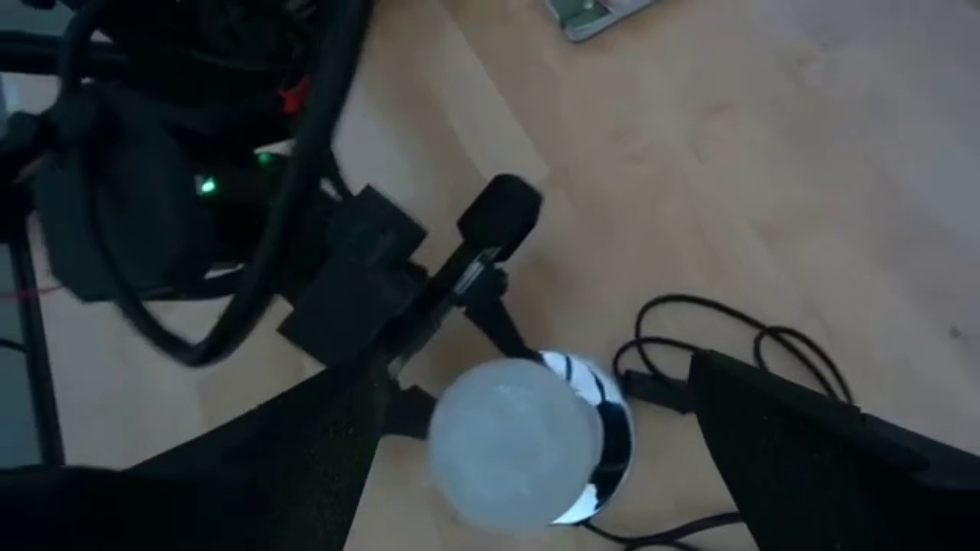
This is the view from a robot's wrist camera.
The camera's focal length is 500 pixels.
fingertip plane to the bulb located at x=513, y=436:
4.3 cm
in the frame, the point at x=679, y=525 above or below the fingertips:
below
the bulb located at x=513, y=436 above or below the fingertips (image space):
below
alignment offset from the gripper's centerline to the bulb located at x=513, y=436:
left by 0.3 cm / down by 5.4 cm
